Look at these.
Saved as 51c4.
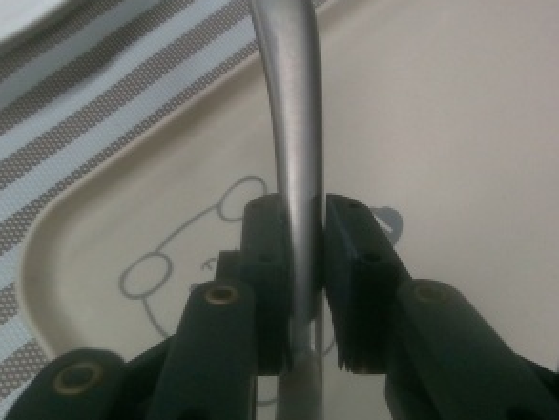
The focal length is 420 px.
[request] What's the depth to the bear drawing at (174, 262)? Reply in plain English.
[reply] The photo places the bear drawing at (174, 262) at a depth of 156 mm.
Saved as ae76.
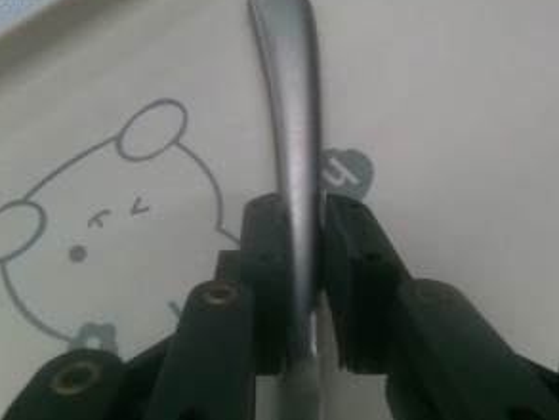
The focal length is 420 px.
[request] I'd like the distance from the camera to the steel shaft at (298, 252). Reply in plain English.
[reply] The camera sees the steel shaft at (298, 252) at a depth of 91 mm.
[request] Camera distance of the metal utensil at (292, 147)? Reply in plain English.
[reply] The metal utensil at (292, 147) is at a depth of 100 mm.
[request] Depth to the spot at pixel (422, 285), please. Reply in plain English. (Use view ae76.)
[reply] The spot at pixel (422, 285) lies at roughly 73 mm from the camera.
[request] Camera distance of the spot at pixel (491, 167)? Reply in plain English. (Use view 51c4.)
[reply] The z-distance from the camera to the spot at pixel (491, 167) is 171 mm.
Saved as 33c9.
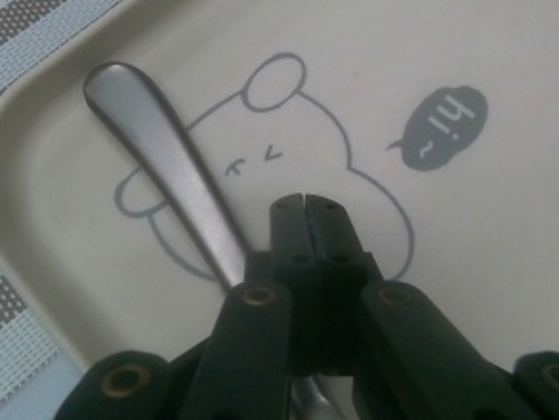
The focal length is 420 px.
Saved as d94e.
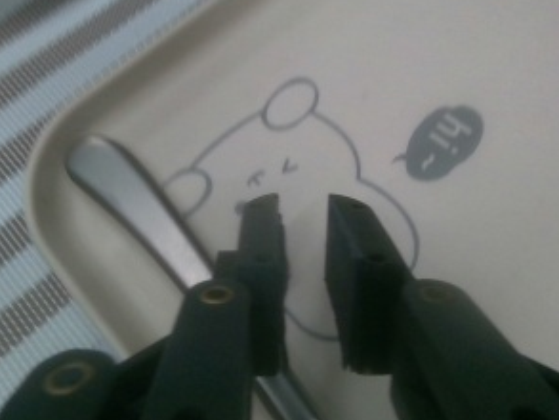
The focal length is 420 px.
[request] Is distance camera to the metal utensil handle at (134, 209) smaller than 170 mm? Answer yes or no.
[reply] yes
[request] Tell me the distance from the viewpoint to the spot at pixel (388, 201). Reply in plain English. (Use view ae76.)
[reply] Along the camera's viewing axis, the spot at pixel (388, 201) is 118 mm out.
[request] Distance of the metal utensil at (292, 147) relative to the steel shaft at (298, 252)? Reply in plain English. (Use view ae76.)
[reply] Between the steel shaft at (298, 252) and the metal utensil at (292, 147), the distance is 26 mm.
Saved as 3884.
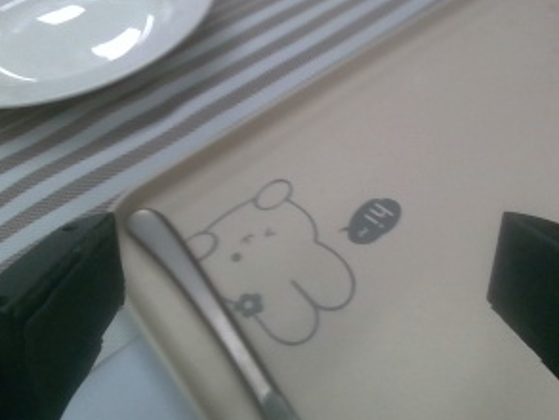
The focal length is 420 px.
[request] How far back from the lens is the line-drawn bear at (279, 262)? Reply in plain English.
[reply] Along the camera's viewing axis, the line-drawn bear at (279, 262) is 190 mm out.
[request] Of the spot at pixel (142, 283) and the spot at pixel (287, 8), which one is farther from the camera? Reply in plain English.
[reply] Of the spot at pixel (287, 8) and the spot at pixel (142, 283), the one sitting further away is the spot at pixel (287, 8).
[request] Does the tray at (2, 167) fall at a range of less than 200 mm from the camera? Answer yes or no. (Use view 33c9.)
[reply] yes
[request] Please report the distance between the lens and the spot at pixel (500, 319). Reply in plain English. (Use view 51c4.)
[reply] The distance between the lens and the spot at pixel (500, 319) is 157 mm.
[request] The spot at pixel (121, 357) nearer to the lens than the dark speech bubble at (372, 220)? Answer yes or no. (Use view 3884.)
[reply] yes
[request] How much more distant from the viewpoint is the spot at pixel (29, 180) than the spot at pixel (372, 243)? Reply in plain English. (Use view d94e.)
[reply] Measured from the camera, the spot at pixel (29, 180) sits behind the spot at pixel (372, 243) by 38 mm.
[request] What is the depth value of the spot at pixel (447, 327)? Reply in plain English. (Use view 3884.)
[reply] The spot at pixel (447, 327) is at a depth of 176 mm.
